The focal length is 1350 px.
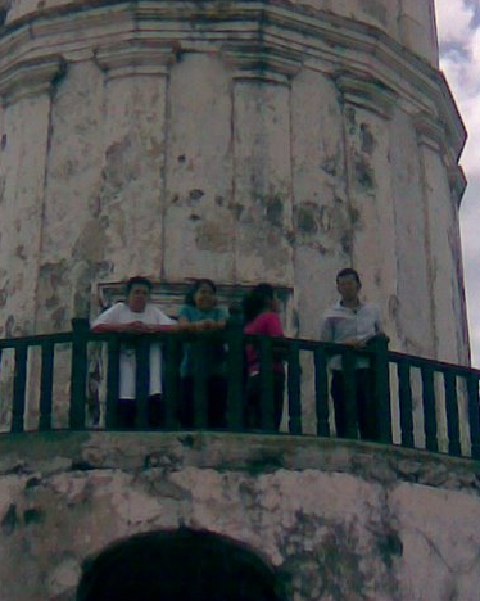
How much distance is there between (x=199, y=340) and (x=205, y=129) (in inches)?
159

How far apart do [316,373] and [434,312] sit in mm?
4565

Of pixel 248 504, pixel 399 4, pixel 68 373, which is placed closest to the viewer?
pixel 248 504

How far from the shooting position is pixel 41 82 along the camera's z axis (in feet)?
49.6

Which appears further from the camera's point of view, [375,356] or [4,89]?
[4,89]

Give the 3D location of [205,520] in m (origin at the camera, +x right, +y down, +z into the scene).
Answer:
(-0.27, 1.72, 10.55)

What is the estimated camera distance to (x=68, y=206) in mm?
14340

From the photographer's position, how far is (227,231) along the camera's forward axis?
14055 mm

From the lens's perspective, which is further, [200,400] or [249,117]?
[249,117]

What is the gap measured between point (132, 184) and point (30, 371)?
227 cm

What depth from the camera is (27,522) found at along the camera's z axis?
10.6 meters

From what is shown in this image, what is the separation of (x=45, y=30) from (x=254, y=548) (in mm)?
7372

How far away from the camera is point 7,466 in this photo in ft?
35.5

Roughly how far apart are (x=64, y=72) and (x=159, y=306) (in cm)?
327

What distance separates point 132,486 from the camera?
10.6 metres

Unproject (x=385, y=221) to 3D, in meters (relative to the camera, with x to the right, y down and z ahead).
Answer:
(1.60, -0.87, 14.97)

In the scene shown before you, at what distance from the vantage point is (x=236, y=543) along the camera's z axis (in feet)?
34.6

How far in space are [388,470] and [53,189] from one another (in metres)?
5.37

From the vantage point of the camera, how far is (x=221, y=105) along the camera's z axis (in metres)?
14.7

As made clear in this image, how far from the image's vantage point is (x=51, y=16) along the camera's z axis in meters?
15.3

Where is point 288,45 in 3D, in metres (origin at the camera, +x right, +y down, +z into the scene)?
(0.54, -2.85, 15.12)

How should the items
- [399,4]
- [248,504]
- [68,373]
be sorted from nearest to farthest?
[248,504] → [68,373] → [399,4]
